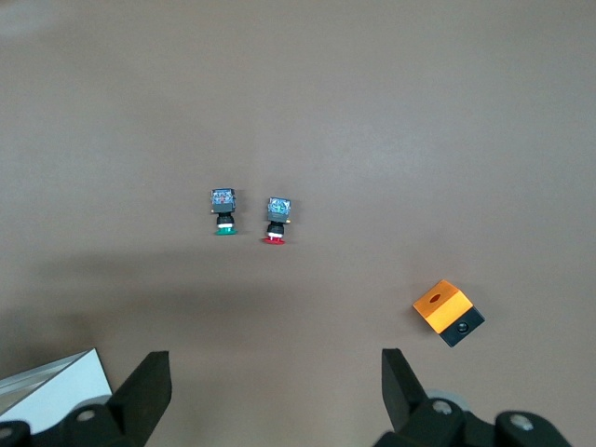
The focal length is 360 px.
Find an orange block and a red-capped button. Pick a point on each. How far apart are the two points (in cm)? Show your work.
Orange block: at (447, 312), depth ≈ 56.3 cm
Red-capped button: at (277, 219), depth ≈ 60.8 cm
Gap across the image ≈ 30.7 cm
Depth gap = 60.8 - 56.3 = 4.5 cm
Distance = √(gap across the image² + depth gap²) = √(30.7² + 4.5²) = 31.0 cm
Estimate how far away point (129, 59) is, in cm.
61.5
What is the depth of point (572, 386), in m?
0.646
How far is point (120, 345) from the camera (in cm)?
66.5
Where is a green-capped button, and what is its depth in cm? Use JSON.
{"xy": [224, 209], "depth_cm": 60.9}
